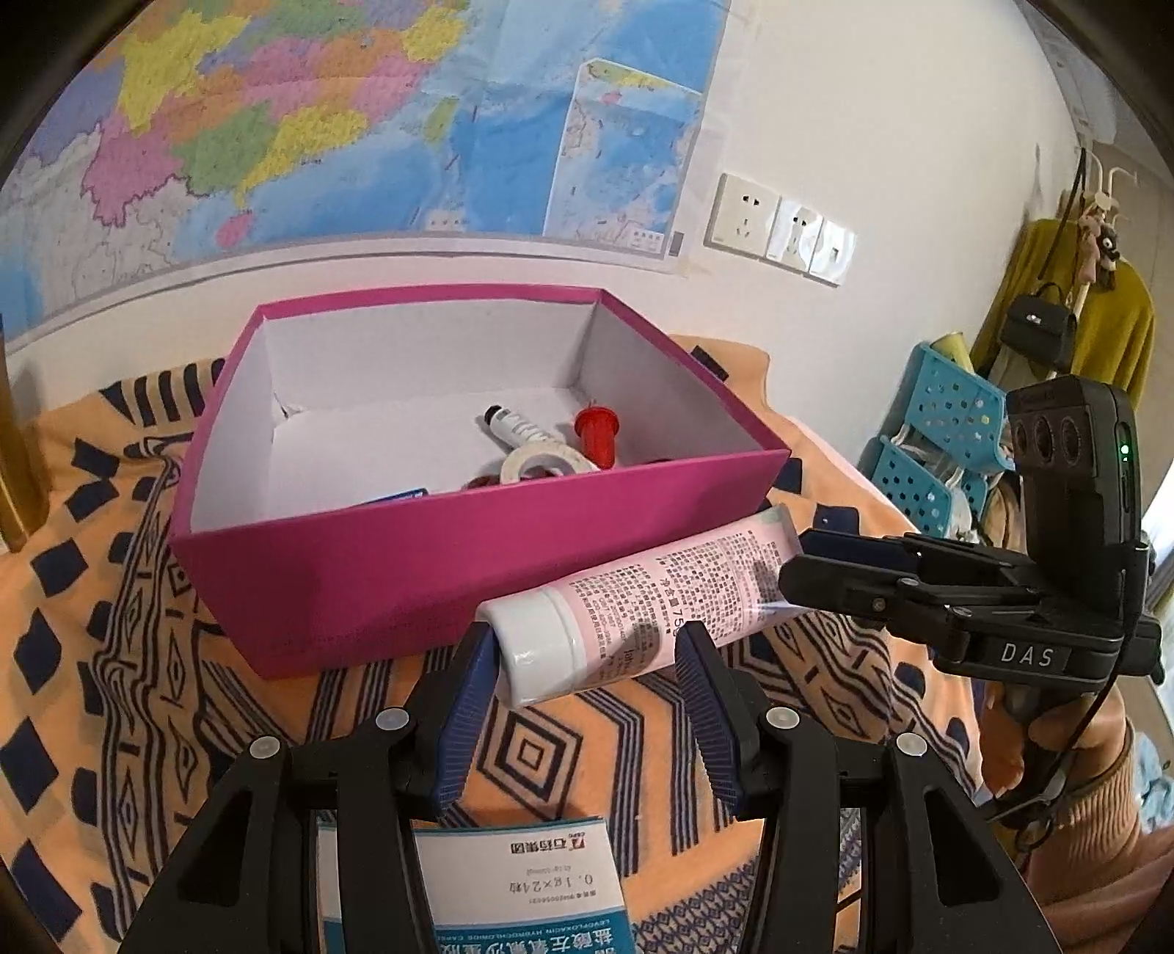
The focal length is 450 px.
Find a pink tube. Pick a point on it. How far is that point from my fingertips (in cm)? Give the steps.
Where the fingertips would meet: at (588, 634), depth ≈ 13.1 cm
Pink tube: at (646, 609), depth ≈ 13.6 cm
Ahead = object depth - fingertip depth = 13.6 - 13.1 = 0.5 cm
Right of the fingertips ≈ 1.8 cm
Down from the fingertips ≈ -0.6 cm
Total distance = sqrt(ahead^2 + right^2 + down^2) = sqrt(0.5^2 + 1.8^2 + (-0.6)^2) = 2.0 cm
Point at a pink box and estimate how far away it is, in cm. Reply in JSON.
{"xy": [412, 579], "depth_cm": 17.0}
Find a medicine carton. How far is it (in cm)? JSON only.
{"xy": [513, 881], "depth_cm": 12.7}
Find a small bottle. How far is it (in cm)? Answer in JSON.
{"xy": [513, 430], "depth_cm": 32.7}
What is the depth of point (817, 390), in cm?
63.9
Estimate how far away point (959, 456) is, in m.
0.642
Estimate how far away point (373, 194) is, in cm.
26.5
